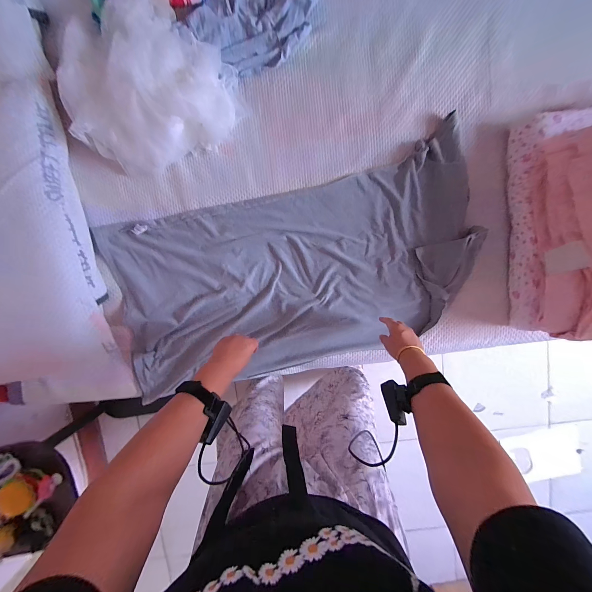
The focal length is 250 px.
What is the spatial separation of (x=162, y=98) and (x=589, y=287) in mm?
1031

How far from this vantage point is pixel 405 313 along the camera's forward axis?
705mm

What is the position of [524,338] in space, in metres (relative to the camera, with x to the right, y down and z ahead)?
(0.663, 0.124, 0.723)

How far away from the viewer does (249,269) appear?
0.709m

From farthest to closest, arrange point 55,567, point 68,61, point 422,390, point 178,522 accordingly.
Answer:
point 68,61 → point 178,522 → point 422,390 → point 55,567

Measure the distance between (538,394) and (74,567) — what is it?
1.841 m

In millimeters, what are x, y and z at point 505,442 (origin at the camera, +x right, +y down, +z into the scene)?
(1133, 795, 1353)

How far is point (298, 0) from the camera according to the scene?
59.6cm

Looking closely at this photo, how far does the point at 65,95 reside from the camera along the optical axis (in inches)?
22.60

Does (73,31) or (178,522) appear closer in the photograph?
(178,522)

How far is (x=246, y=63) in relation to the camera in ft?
2.093

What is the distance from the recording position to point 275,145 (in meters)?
0.679

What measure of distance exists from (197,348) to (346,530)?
59.1 centimetres

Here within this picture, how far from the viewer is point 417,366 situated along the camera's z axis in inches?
18.48

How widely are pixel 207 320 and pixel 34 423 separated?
33.63 inches

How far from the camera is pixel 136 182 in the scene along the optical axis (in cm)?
68.4

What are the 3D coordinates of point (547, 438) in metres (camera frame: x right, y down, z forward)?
(1.334, 0.756, 1.324)

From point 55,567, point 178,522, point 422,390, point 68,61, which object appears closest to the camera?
point 55,567

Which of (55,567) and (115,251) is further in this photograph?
(115,251)

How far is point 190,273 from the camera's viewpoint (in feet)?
2.303

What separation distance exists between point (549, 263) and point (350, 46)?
744 mm

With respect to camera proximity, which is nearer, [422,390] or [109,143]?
[422,390]

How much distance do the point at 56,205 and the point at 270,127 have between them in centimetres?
56.8
